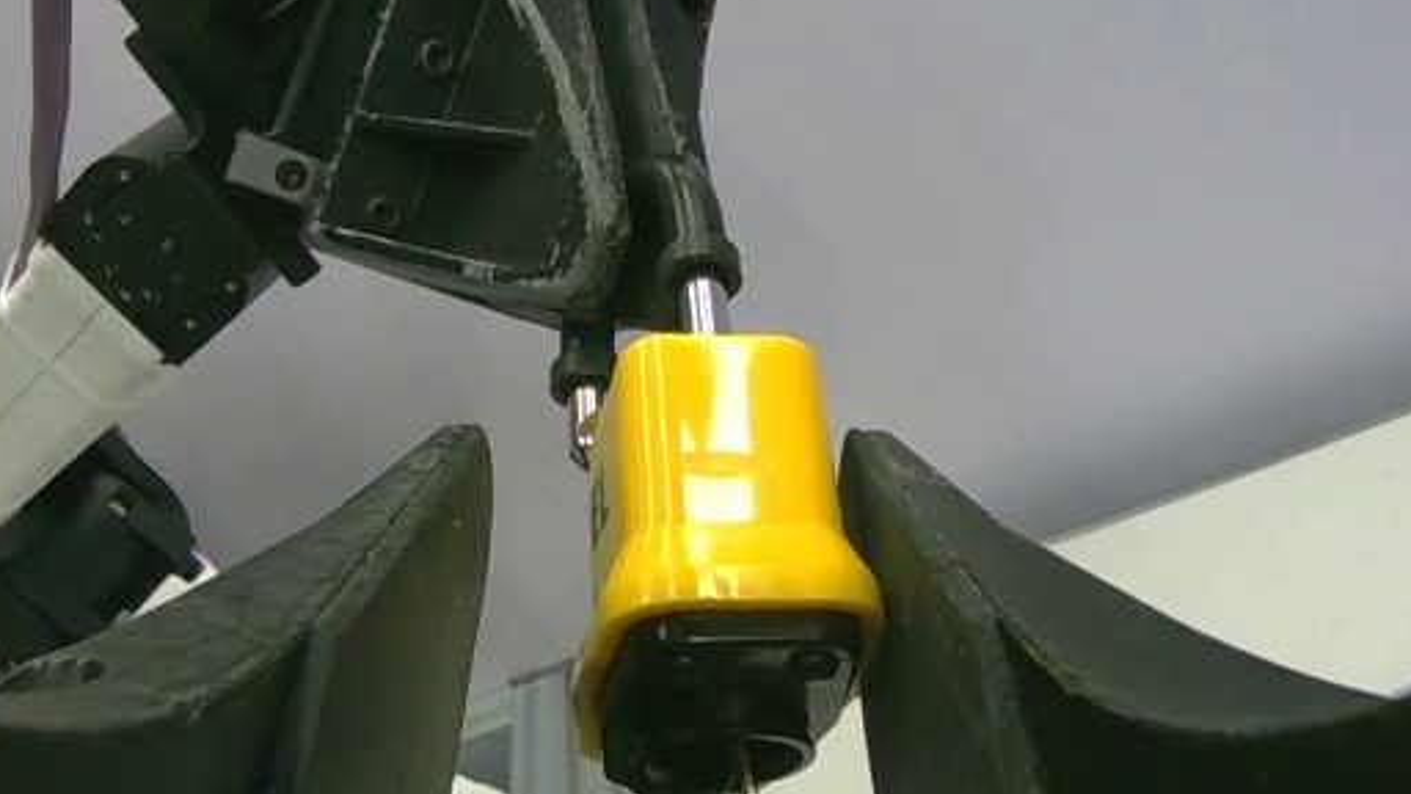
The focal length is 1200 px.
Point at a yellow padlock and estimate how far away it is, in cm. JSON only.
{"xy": [739, 596], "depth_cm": 11.3}
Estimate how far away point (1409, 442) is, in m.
0.769
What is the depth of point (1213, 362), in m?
0.816
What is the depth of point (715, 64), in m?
0.695
